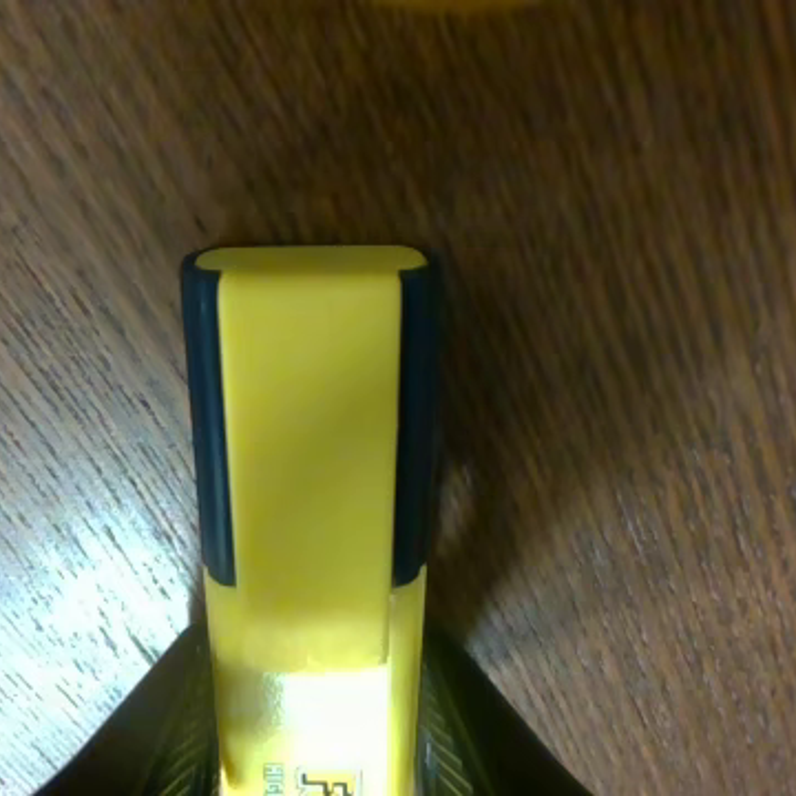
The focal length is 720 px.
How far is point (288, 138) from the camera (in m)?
0.071
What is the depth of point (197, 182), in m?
0.073
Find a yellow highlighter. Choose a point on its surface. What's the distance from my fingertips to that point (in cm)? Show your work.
Where the fingertips would meet: at (317, 658), depth: about 9.5 cm
Yellow highlighter: at (312, 317), depth: about 6.5 cm
Ahead = object depth - fingertip depth = 6.5 - 9.5 = -3.0 cm
Right of the fingertips: about 0.0 cm
Down from the fingertips: about -4.2 cm
Distance = sqrt(ahead^2 + right^2 + down^2) = sqrt((-3.0)^2 + 0.0^2 + (-4.2)^2) = 5.2 cm
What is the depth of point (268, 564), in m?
0.074
